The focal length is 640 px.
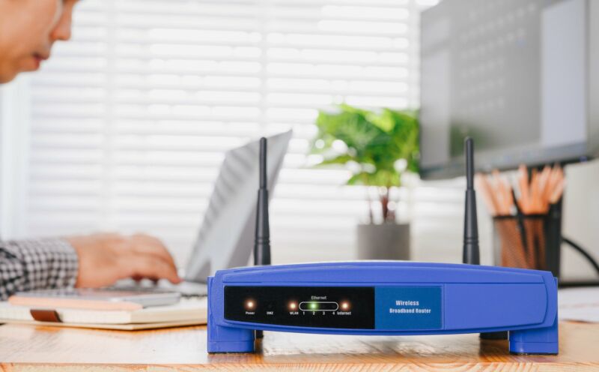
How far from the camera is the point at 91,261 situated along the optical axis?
100 centimetres

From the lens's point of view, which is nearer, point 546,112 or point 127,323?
point 127,323

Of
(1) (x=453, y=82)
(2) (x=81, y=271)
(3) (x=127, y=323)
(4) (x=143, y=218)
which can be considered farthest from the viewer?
(4) (x=143, y=218)

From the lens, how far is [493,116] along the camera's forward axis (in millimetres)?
1242

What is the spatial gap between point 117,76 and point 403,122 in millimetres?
801

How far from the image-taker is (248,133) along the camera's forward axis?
1.77 m

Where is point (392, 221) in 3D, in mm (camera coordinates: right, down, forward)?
(216, 82, 1488)

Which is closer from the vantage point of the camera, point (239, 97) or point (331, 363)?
point (331, 363)

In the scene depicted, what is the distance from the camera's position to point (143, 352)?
1.66 ft

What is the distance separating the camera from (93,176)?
175cm

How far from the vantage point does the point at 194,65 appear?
5.84 ft

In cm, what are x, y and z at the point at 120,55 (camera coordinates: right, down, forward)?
(-49, -36, 177)

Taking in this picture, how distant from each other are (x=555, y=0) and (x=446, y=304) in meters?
0.82

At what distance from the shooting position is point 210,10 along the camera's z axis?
179cm

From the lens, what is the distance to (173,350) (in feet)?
1.69

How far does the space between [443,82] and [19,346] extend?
1.11 meters

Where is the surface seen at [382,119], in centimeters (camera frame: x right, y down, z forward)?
(19, -15, 149)

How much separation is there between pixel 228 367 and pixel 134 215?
53.3 inches

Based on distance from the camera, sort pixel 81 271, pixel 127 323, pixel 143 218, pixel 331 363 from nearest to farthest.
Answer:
1. pixel 331 363
2. pixel 127 323
3. pixel 81 271
4. pixel 143 218

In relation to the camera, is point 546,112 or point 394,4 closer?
point 546,112

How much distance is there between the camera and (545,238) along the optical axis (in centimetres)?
108

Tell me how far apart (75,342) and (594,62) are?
3.00 feet

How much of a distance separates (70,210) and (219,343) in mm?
1365
